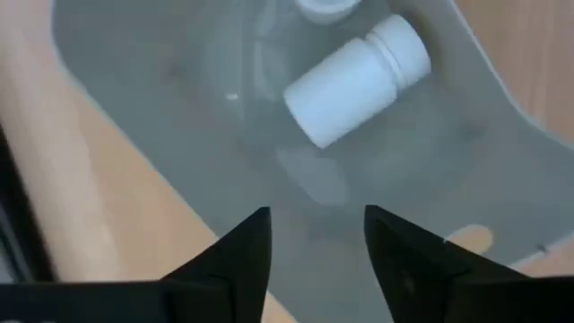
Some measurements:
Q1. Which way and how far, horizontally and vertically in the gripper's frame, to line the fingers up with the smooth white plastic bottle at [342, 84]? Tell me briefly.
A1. You'd move 1.5 cm to the right and 4.4 cm up.

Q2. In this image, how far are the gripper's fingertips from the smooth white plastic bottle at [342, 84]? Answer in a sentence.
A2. From the fingertips, the distance to the smooth white plastic bottle at [342, 84] comes to 6.7 cm.

